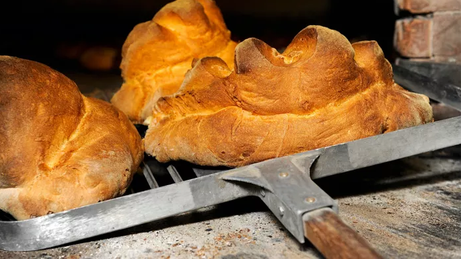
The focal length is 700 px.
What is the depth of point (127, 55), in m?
1.010
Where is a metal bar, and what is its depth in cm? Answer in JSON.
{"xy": [209, 189], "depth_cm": 74.7}
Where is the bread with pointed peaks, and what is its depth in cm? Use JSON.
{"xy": [43, 138], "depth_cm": 75.6}
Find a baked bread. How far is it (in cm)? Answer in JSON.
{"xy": [281, 101], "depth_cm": 78.3}
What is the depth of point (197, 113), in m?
0.846
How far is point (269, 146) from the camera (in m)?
0.775
